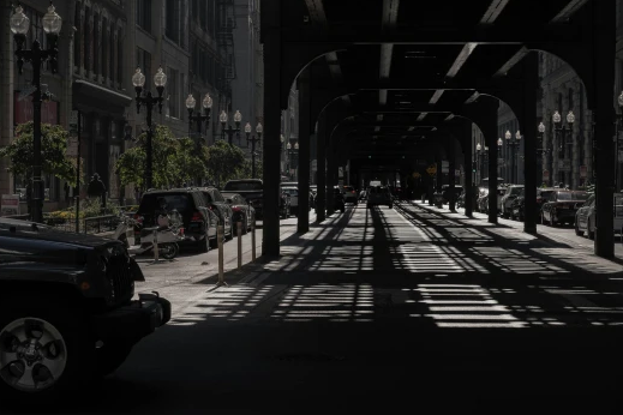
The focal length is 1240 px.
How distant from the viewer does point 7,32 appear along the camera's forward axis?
51.2 m

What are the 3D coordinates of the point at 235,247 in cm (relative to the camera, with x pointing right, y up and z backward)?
(-222, -118, -3640)

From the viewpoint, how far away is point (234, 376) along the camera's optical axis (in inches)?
442

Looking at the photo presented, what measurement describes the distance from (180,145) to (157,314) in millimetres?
51483

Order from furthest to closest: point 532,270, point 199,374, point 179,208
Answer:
point 179,208
point 532,270
point 199,374

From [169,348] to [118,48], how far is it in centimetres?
6254

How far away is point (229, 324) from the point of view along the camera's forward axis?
51.8 feet

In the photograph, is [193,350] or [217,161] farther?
[217,161]

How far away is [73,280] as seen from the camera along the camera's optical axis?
9163 millimetres

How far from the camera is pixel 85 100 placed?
212ft

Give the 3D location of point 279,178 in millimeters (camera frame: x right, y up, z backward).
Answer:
(-822, 745, -31521)

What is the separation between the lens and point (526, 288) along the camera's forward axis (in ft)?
72.3

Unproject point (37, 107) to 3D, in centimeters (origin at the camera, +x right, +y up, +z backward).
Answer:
(-601, 220, -2728)

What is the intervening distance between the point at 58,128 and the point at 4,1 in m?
10.7

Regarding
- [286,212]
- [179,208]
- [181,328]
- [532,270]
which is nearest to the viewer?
[181,328]

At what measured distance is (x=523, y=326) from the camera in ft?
51.0

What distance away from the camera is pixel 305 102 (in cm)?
4793

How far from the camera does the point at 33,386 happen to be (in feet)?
30.4

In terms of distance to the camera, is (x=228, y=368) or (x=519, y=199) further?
(x=519, y=199)

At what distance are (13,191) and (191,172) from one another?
13166 mm

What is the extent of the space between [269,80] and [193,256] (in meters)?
4.93

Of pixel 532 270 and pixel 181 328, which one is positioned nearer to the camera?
pixel 181 328

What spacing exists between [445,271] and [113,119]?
4756 centimetres
